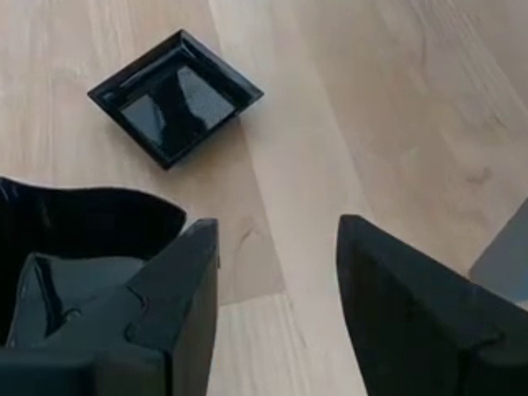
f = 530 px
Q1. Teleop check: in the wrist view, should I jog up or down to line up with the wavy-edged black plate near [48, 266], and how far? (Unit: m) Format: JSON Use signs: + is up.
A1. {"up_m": -0.072}

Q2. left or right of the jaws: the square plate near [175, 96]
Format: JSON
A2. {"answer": "left"}

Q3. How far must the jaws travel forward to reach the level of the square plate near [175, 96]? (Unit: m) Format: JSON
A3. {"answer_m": 0.170}

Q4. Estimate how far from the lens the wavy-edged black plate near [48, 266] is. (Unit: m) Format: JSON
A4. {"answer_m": 0.228}

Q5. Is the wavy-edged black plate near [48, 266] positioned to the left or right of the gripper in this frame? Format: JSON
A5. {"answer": "left"}

